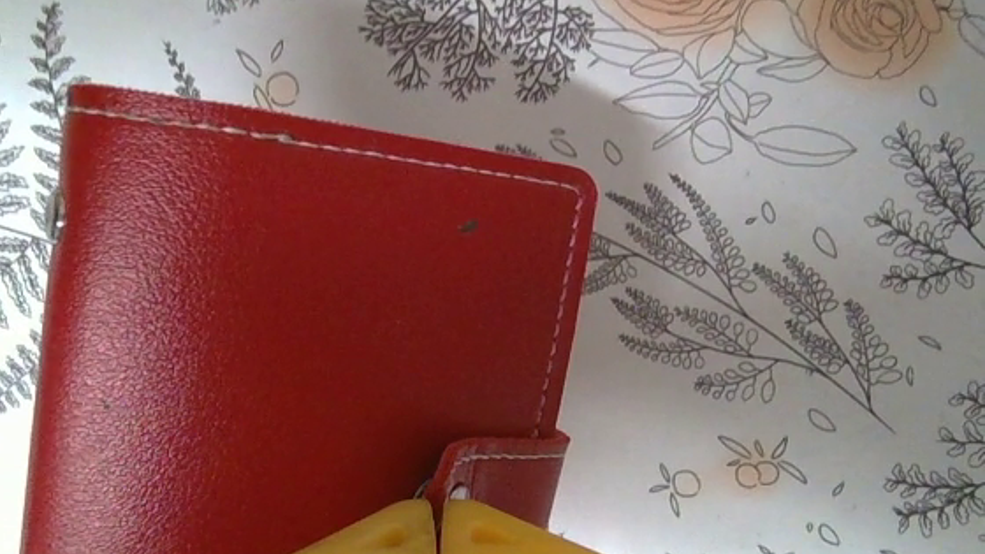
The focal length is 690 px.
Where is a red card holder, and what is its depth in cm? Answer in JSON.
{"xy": [310, 319], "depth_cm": 8.7}
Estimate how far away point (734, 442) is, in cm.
14.2
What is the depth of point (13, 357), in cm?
15.2
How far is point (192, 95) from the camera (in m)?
0.150
